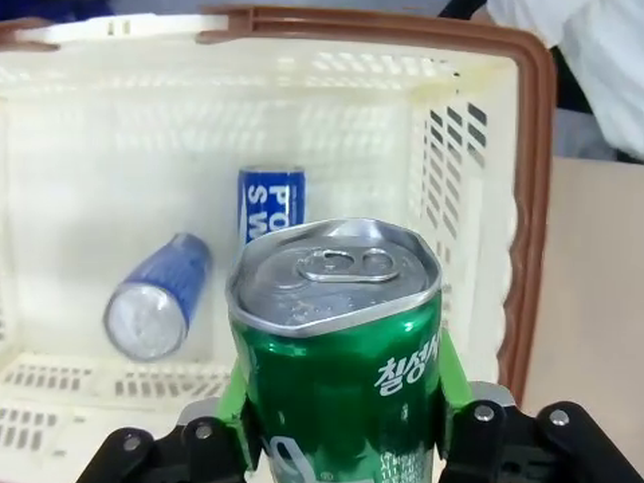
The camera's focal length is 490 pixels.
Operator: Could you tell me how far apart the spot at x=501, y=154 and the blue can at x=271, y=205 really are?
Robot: 177 mm.
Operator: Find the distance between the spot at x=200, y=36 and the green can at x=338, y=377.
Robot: 158 mm.
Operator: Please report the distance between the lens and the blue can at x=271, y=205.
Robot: 351 mm.
